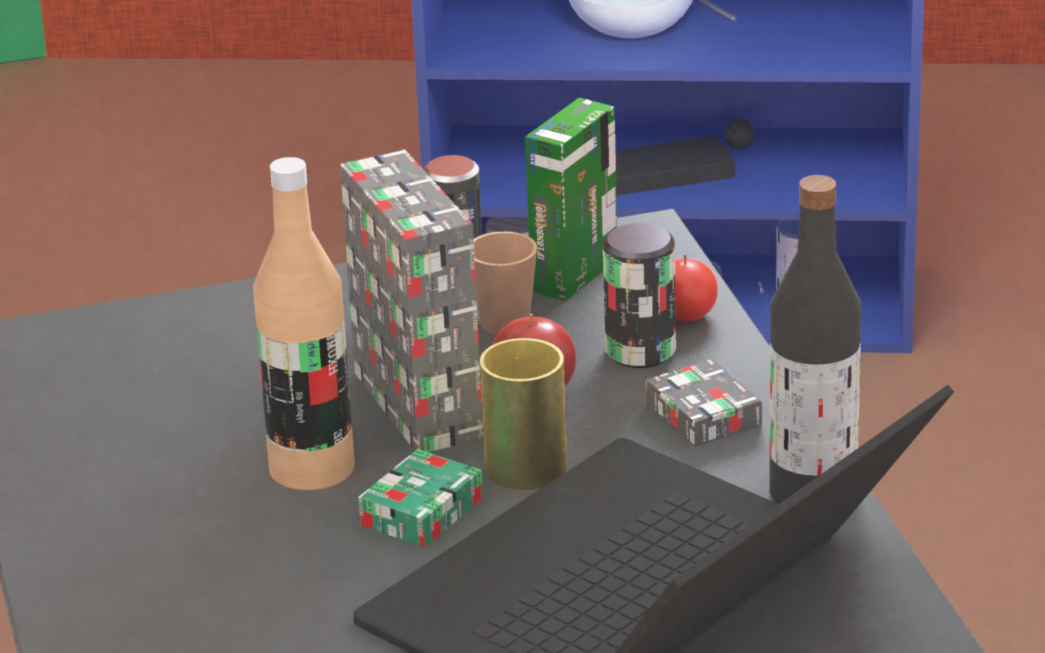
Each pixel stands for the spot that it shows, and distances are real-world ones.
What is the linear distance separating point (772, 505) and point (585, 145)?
46.7 cm

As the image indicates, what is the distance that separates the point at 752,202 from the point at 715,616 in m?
1.849

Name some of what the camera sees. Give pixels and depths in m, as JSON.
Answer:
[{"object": "bottle", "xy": [302, 345], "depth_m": 2.684}]

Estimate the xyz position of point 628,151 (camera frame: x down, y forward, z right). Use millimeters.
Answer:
(-247, 4421, 149)

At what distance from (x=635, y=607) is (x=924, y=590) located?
0.242 metres

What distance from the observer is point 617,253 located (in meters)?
2.863

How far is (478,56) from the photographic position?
14.037 ft

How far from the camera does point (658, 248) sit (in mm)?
2864

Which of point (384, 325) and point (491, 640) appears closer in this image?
point (491, 640)

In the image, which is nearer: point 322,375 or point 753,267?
point 322,375

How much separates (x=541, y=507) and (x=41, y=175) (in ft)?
7.985

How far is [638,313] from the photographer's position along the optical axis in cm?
288.4

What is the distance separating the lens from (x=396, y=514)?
8.774 ft

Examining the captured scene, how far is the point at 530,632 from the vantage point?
100.07 inches

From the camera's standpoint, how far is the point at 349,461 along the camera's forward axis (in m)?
2.772

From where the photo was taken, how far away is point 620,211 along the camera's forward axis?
4333 mm

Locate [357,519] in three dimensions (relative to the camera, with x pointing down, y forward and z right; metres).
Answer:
(0.167, 2.715, -0.143)

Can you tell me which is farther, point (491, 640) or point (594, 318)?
point (594, 318)
